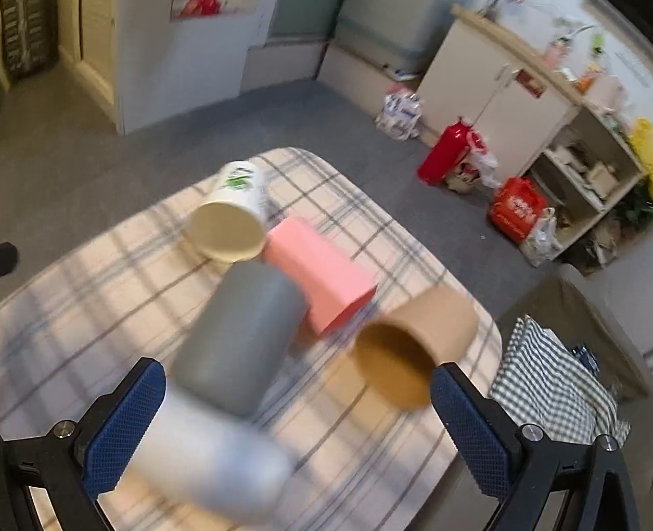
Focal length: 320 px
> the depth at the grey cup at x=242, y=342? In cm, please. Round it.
19cm
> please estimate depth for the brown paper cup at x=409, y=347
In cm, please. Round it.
30cm
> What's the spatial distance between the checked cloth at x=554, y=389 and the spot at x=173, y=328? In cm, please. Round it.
79cm
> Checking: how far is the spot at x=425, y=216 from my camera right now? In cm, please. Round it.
131cm
